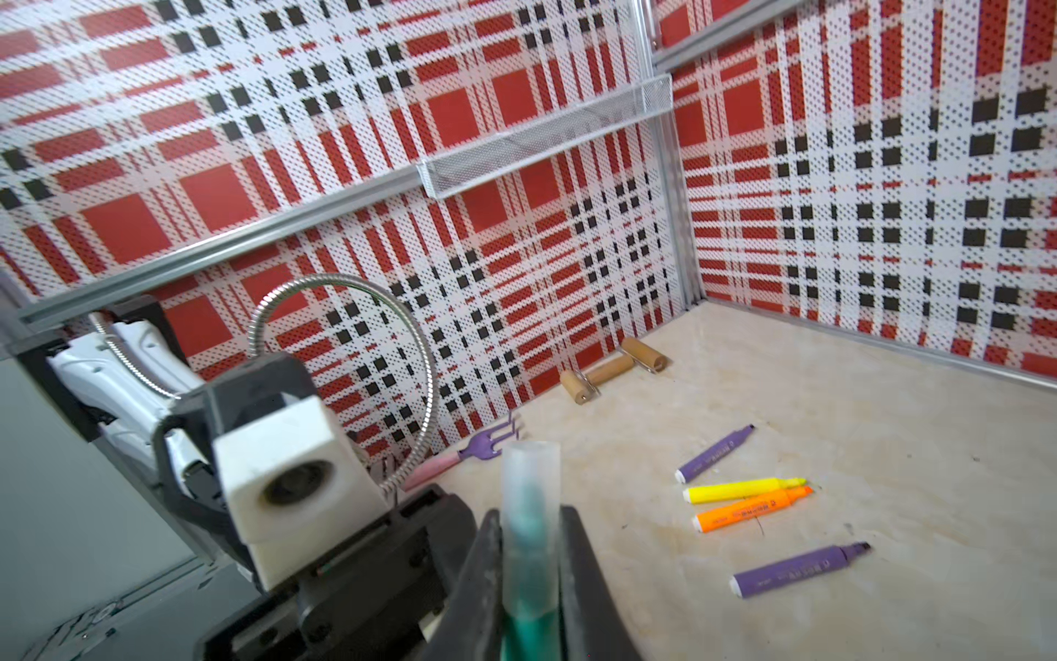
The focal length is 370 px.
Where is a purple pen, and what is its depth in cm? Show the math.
Pixel: (831, 558)
Opposite edges: (731, 588), (870, 547)
Size in pixels = √((870 − 731)² + (588 − 547)²) = 145 px
Physical size ≈ 12.6 cm
Depth = focal length × physical size / size in pixels = 370 × 12.6 / 145 = 32.2 cm
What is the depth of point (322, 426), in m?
0.117
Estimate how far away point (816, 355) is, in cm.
55.2
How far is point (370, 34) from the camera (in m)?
0.539
